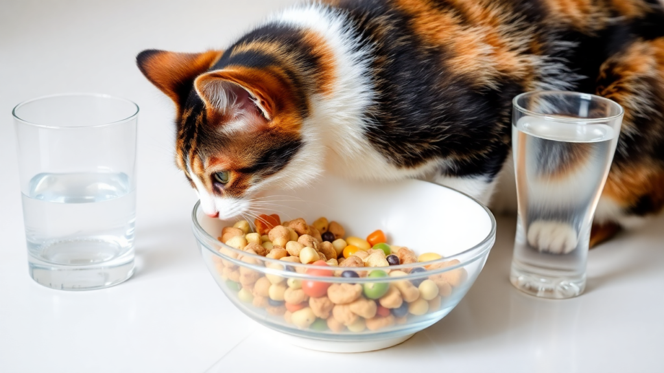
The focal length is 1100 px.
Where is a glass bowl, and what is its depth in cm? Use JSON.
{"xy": [332, 291], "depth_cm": 58.8}
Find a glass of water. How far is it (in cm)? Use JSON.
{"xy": [557, 184], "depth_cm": 68.1}
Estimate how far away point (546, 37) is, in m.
0.733
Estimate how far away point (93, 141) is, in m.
0.702
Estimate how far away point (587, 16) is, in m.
0.742
